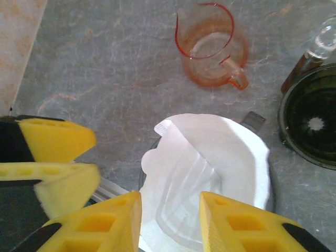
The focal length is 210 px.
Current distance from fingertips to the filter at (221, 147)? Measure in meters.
0.081 m away.

